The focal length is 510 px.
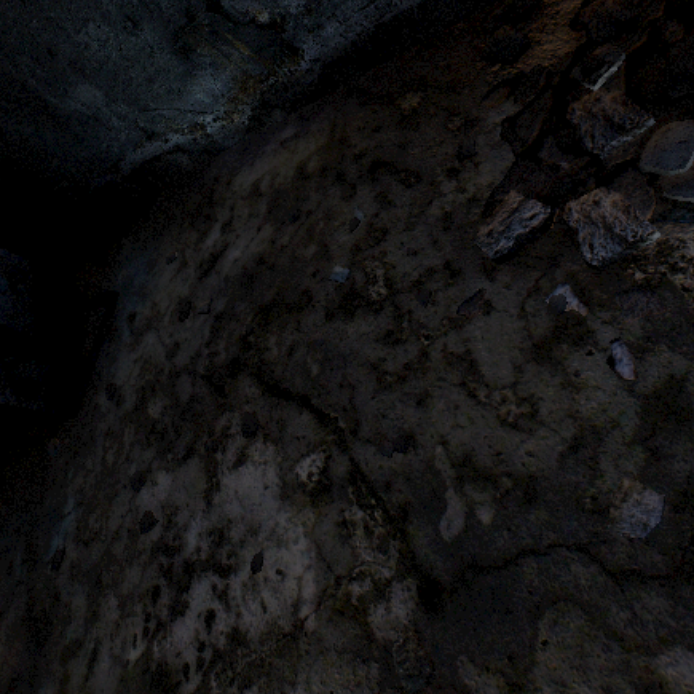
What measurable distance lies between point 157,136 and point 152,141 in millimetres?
112

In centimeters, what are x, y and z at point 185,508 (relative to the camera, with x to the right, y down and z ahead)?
(-109, 106, 354)

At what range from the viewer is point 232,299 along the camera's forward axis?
405 cm

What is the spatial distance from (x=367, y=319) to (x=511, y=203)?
41.0 inches

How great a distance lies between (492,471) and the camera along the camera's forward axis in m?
2.35

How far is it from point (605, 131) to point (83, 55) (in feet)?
13.7

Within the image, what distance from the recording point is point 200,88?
429 centimetres

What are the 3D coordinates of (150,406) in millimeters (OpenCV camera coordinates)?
(-1634, 473, 4251)

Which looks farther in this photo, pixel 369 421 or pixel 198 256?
pixel 198 256

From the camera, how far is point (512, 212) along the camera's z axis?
257cm

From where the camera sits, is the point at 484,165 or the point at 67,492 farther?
the point at 67,492

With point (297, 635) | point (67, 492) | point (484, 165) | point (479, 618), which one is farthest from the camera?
point (67, 492)

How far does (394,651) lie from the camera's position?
234 centimetres

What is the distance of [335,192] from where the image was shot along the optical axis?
369cm

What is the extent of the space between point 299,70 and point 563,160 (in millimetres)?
2469

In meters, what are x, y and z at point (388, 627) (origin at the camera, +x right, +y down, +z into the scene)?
(0.17, 1.21, 2.43)

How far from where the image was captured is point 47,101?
4633mm

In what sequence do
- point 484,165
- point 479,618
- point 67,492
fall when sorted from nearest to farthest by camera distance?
point 479,618 → point 484,165 → point 67,492

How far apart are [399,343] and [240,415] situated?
50.9 inches

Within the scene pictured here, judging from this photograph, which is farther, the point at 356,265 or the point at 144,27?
the point at 144,27

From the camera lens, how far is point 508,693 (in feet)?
6.82

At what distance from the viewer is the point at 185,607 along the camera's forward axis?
3238mm

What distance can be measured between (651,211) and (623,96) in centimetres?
65
